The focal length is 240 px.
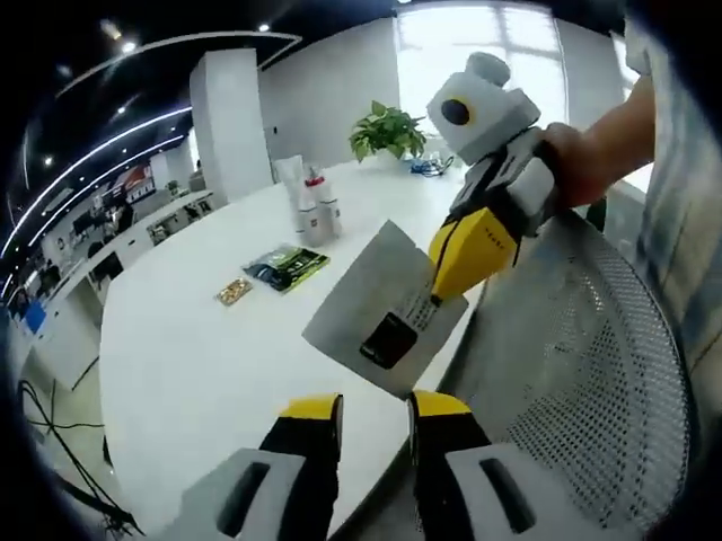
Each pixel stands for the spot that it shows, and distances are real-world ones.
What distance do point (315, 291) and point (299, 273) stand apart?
6.2 cm

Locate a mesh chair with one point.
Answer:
[587,372]

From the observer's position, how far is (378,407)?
196 millimetres

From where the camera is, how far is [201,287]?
0.384m

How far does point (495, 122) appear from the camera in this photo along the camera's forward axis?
11.8 cm

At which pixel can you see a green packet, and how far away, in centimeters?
(289, 267), 40.4 centimeters

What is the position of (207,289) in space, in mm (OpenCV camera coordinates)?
(-317, 9, 379)

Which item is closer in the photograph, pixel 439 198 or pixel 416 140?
pixel 439 198

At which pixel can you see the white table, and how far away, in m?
[193, 362], 0.241 m

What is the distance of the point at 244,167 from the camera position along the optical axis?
7.157 feet

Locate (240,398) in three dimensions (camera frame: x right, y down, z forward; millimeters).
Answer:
(-139, 121, 204)

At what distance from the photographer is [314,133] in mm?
2568

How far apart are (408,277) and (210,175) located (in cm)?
302.4

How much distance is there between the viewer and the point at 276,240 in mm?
509

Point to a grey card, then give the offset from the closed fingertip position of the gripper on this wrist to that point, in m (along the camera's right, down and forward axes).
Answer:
(382, 310), offset (0.007, -0.039, -0.024)

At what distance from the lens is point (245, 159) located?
7.073 feet

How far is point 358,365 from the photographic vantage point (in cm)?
9.8

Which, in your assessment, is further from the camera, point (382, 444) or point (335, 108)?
point (335, 108)

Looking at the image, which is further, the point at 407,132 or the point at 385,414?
the point at 407,132

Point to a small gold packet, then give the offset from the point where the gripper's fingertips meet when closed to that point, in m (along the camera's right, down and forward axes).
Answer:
[234, 291], offset (-0.236, -0.039, 0.239)

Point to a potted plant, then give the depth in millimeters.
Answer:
(388, 131), 920 millimeters

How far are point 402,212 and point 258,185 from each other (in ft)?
8.344

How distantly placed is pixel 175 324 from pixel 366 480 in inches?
15.05
